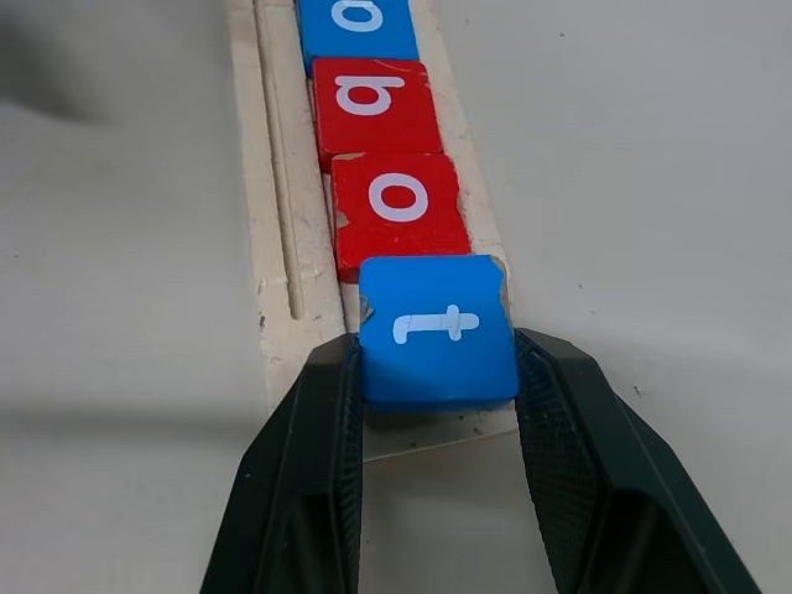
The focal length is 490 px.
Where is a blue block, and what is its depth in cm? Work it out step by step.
Location: (436, 328)
Edge pixels: (435, 256), (440, 409)
Apparent size = sqrt((440 - 435)**2 + (409 - 256)**2) = 153 px
Physical size ~ 3.0 cm
Depth = focal length * physical size / apparent size = 490 * 3.0 / 153 = 9.6 cm
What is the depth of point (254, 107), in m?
0.119
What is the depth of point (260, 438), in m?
0.067
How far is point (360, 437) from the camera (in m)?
0.084
